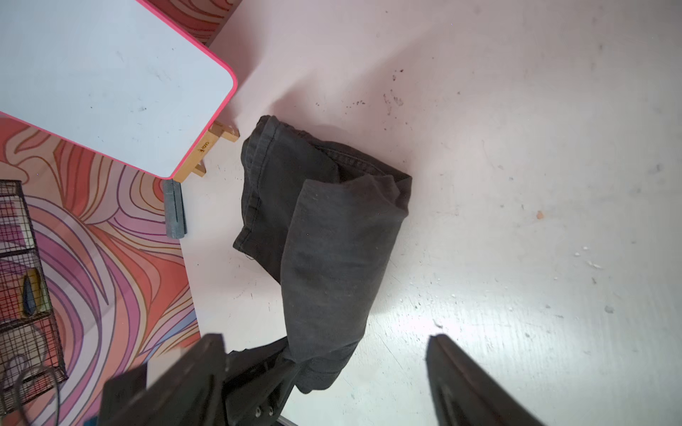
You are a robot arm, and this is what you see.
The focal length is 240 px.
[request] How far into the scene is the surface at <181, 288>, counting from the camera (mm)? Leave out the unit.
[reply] 729
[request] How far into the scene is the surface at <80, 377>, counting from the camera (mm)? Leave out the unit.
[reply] 547
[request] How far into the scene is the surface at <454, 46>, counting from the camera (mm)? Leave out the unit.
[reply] 222
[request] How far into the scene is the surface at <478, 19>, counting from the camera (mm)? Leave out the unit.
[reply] 209
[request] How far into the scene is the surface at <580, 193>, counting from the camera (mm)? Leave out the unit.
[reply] 184
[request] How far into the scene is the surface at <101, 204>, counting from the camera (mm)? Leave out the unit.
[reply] 630
